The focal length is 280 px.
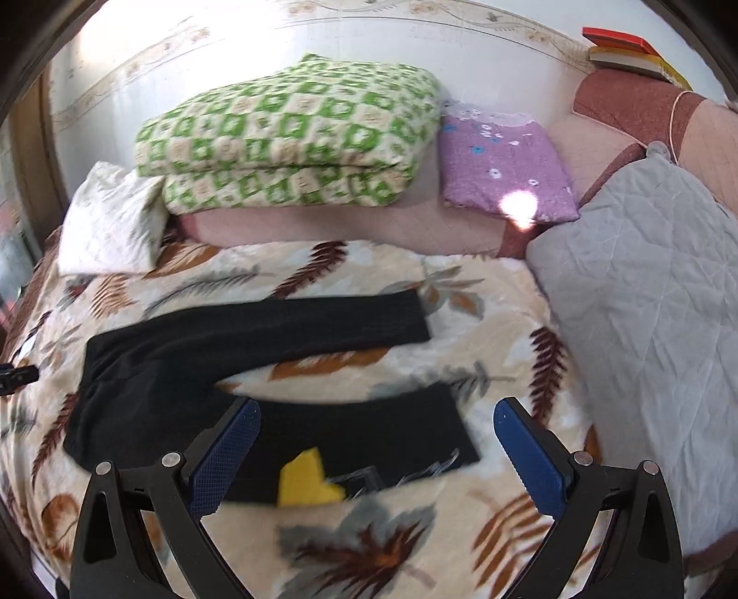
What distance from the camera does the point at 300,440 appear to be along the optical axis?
0.867 ft

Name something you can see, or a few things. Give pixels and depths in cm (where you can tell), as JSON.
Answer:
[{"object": "yellow tag", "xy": [304, 479], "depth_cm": 23.5}, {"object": "purple floral cloth", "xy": [502, 170], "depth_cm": 41.8}, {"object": "grey quilted cover", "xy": [646, 286]}, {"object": "pants", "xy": [193, 363], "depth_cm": 29.7}, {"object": "folded green-checked quilt", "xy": [286, 138], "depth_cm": 29.9}]

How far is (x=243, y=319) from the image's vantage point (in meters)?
0.357

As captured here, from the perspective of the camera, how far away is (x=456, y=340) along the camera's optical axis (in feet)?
1.216

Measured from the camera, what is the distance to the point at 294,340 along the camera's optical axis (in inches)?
13.60

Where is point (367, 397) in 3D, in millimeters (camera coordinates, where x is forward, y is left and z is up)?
(308, 10, -90)

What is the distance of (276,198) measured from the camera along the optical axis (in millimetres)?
402

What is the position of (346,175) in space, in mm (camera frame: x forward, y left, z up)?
(379, 45, 207)

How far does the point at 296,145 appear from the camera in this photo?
1.003 ft

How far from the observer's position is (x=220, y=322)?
349 mm

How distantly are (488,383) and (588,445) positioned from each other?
0.168 meters

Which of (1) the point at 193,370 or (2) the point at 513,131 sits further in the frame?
(2) the point at 513,131

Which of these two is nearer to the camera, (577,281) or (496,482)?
(496,482)

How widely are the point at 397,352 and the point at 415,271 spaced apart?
0.569 ft

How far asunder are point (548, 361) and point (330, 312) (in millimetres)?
316

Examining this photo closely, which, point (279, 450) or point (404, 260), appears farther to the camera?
point (404, 260)

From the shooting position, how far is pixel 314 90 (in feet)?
0.947

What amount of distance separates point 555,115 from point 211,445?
0.898 metres
